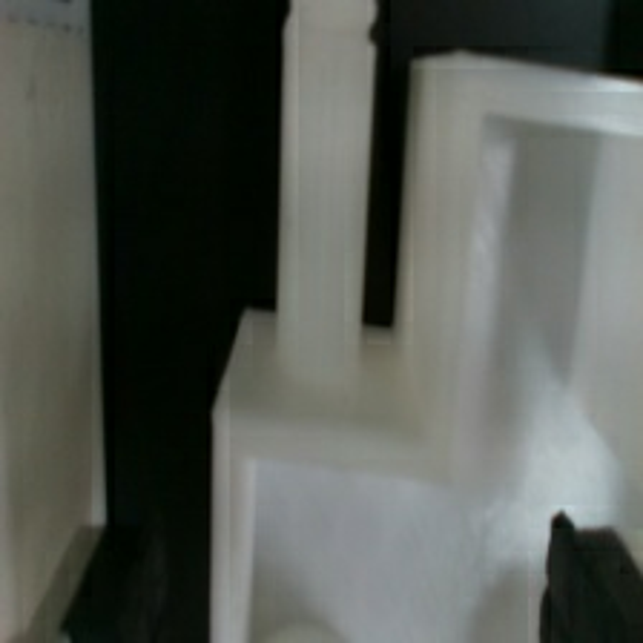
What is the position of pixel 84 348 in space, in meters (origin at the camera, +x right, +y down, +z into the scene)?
(-0.052, 0.004, 0.098)

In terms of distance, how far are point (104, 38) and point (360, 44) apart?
0.165 ft

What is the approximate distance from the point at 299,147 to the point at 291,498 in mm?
44

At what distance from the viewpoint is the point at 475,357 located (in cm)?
10.0

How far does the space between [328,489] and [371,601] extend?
1.9 centimetres

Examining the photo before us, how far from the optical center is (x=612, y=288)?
0.322ft

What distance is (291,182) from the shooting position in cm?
9.1

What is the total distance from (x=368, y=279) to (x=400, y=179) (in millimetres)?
14

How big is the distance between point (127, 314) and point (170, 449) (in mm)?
19

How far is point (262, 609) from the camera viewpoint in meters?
0.11

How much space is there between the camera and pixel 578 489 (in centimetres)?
10.5

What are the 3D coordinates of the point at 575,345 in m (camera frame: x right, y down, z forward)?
(0.055, 0.004, 0.100)

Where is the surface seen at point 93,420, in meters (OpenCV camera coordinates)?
(-0.052, 0.013, 0.102)

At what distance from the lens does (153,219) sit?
9.5cm

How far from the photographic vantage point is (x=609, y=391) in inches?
4.00

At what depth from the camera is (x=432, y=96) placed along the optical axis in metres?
0.09

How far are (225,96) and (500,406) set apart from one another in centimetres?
7.0

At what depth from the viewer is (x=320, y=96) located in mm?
88
